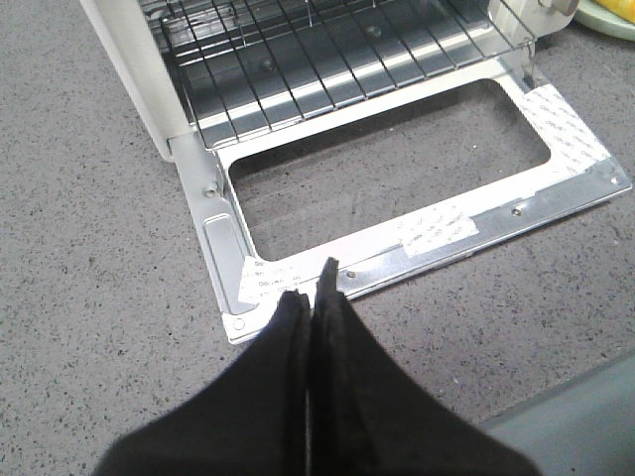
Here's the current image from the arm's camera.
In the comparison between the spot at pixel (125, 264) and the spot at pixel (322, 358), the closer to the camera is the spot at pixel (322, 358).
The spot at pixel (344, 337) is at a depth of 9.5 cm.
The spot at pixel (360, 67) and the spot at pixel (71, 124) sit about 25.5 cm from each other.
